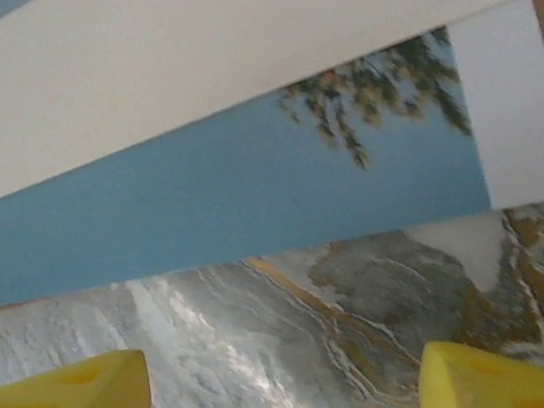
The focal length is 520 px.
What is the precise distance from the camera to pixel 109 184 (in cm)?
13.6

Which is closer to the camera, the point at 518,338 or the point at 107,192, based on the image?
the point at 518,338

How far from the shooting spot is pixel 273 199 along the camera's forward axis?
0.386 ft

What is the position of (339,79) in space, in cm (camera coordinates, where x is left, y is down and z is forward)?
(-1.5, -2.7, 11.1)

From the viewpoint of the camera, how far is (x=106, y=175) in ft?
0.447

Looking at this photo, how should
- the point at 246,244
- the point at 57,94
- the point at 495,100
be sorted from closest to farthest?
the point at 495,100 < the point at 246,244 < the point at 57,94

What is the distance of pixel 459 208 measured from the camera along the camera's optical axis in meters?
0.102

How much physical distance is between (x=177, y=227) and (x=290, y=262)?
30mm

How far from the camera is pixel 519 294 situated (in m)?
0.101

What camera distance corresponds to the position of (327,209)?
11.3 centimetres

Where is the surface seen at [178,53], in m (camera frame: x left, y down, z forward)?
(0.023, -0.037, 0.126)

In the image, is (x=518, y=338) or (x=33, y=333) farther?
(x=33, y=333)

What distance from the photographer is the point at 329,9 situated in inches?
4.36

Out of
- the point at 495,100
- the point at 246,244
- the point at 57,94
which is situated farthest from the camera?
the point at 57,94

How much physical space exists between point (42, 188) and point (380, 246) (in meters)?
0.095

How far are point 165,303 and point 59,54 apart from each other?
7.4 cm

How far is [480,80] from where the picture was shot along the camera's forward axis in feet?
0.329

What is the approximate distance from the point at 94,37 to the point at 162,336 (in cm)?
8.1

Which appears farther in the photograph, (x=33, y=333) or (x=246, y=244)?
(x=33, y=333)

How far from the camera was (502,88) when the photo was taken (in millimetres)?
99

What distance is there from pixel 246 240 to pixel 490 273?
0.053 meters

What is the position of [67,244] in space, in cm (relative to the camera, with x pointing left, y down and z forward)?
(5.6, 1.1, 14.2)

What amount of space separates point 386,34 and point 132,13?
6.7 centimetres
